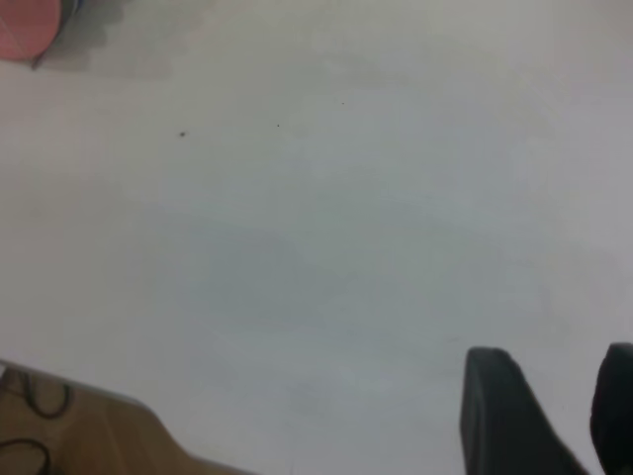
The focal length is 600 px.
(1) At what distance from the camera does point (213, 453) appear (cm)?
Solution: It's roughly 41.1 cm from the lens.
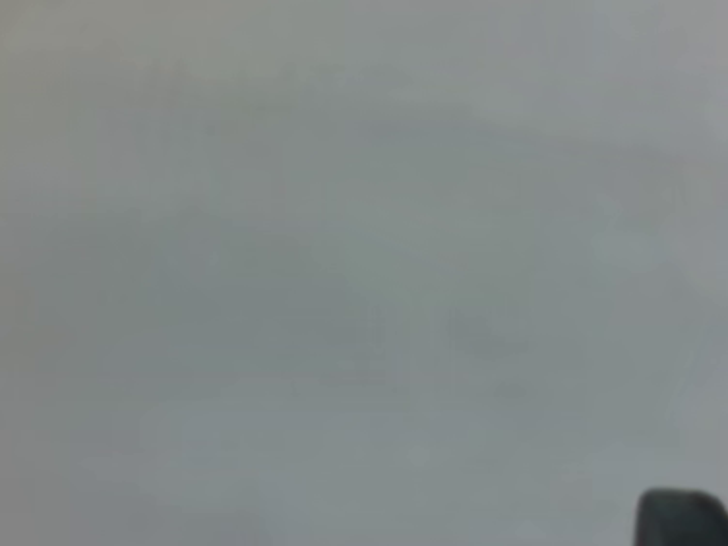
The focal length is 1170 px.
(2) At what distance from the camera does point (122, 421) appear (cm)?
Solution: It's roughly 43.7 cm from the lens.
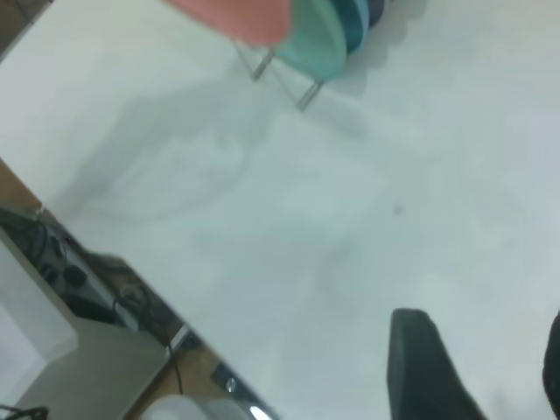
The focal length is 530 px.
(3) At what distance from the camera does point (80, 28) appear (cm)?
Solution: It's roughly 84.2 cm from the lens.
